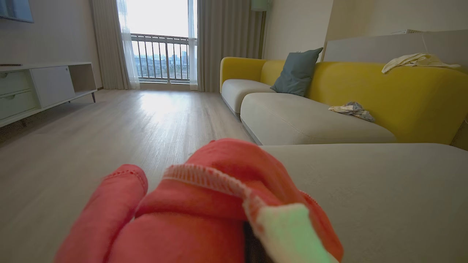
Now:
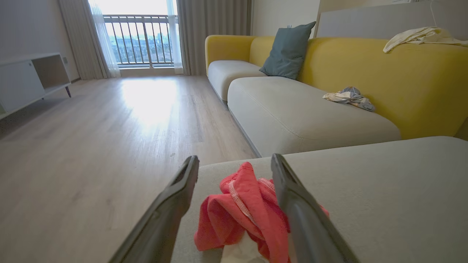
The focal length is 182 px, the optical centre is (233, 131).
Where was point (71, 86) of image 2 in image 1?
[96, 93]
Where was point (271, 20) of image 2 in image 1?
[281, 46]
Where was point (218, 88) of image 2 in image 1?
[232, 102]
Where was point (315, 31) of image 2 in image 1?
[322, 56]
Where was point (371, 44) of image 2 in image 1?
[371, 66]
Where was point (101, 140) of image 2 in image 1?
[125, 139]
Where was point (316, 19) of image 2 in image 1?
[323, 46]
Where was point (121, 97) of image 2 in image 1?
[141, 105]
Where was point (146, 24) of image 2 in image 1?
[168, 44]
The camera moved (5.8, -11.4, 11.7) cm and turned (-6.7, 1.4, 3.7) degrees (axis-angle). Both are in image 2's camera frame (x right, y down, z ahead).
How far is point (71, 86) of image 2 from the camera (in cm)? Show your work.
Same point in image 1: (96, 93)
Lens distortion: too large to triangulate
Depth by eye ≈ 255.5 cm
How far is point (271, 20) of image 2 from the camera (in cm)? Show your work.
Same point in image 1: (281, 46)
Lens distortion: small
Without the rotation = (281, 46) rotated by (6.7, -1.4, -3.7) degrees = (273, 16)
Disparity in y = 16 - 20 = -4 px, too small to triangulate
Depth by eye ≈ 265.4 cm
